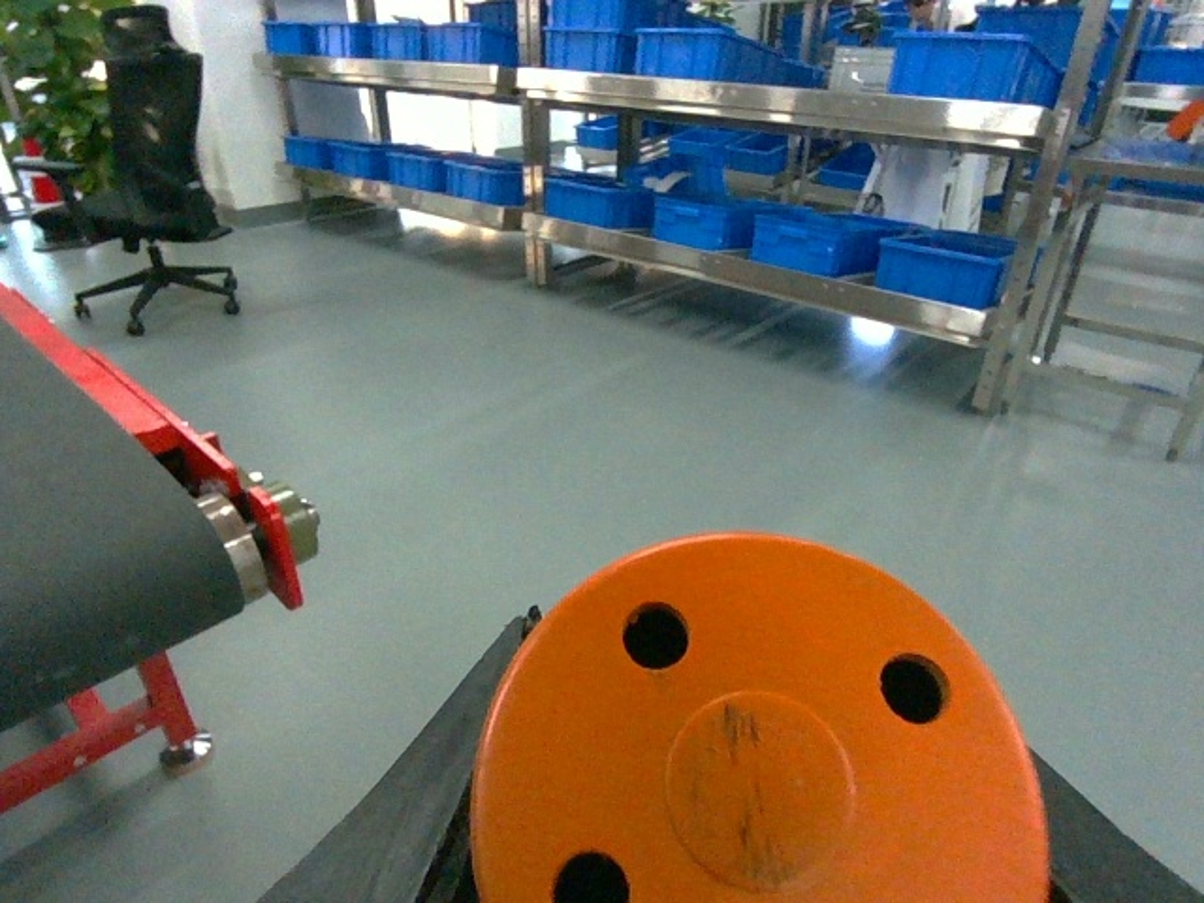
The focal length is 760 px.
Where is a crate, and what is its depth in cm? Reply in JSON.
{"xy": [954, 268], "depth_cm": 223.3}
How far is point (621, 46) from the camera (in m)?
2.597
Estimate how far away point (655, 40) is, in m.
2.480
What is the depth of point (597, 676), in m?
0.066
